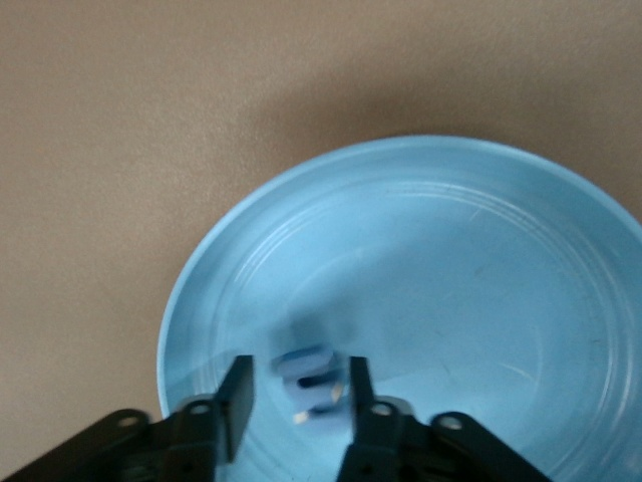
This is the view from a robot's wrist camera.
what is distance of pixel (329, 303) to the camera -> That's 16.3 cm.
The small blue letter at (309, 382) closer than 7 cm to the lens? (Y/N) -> N.
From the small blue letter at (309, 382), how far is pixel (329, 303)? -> Approximately 3.6 cm.
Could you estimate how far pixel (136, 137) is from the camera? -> Around 15.5 cm.
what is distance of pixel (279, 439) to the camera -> Maybe 18.2 cm.
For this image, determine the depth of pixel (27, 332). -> It's about 18.2 cm away.
